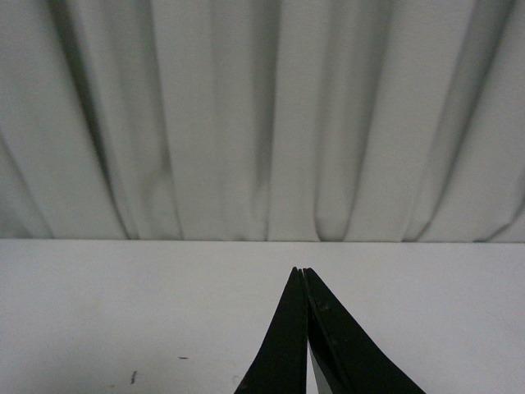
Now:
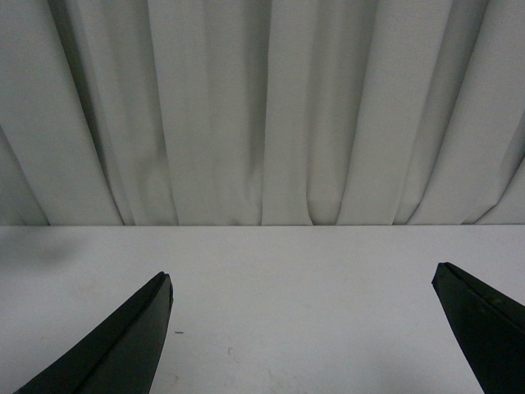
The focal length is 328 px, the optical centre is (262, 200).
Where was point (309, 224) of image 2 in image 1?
[316, 240]
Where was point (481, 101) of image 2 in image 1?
[497, 120]
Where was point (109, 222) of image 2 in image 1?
[113, 236]
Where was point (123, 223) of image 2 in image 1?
[127, 237]
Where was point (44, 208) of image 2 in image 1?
[47, 222]
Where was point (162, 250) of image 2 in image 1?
[166, 267]
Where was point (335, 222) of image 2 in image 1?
[343, 239]
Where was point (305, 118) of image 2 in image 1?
[314, 136]
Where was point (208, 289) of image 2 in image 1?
[213, 310]
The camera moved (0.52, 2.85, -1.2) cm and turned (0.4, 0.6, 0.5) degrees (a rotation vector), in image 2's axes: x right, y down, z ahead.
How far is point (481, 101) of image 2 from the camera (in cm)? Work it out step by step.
Match in image 1: (497, 120)
Lens distortion: small
With the camera's turn undone = (497, 120) rotated by (-0.4, -0.6, -0.5) degrees = (491, 121)
Parallax in y = 121 - 101 = 20 px
Pixels from centre = 121 - 200 = -79 px
Depth = (focal length × move down - pixels from centre × move ahead) / parallax = (328 × 2.85 - (-79) × (-1.2)) / 20 = (934.8 - 94.8) / 20 = 840 / 20 = 42.0 cm
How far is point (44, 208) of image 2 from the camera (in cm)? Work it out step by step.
Match in image 1: (47, 222)
Lens distortion: small
With the camera's turn undone = (47, 222) rotated by (-0.4, -0.6, -0.5) degrees = (42, 226)
Parallax in y = 226 - 208 = 18 px
Pixels from centre = 226 - 200 = 26 px
Depth = (focal length × move down - pixels from centre × move ahead) / parallax = (328 × 2.85 - 26 × (-1.2)) / 18 = (934.8 - (-31.2)) / 18 = 966 / 18 = 53.7 cm
